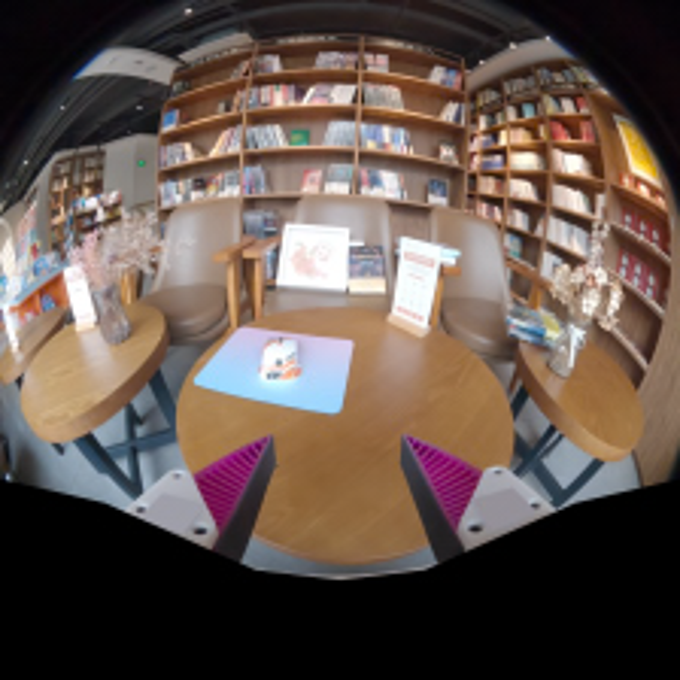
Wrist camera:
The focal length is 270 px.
How much farther the point at (x=195, y=226) is than the point at (x=359, y=356) from the camera: 549mm.
How much farther the point at (x=505, y=223) is than the point at (x=119, y=268) from the camera: 1980mm.
How much farther the point at (x=511, y=159) is than the point at (x=405, y=411) from the camera: 1522mm.
The estimated depth of the point at (x=280, y=350) from the camera is 441mm.
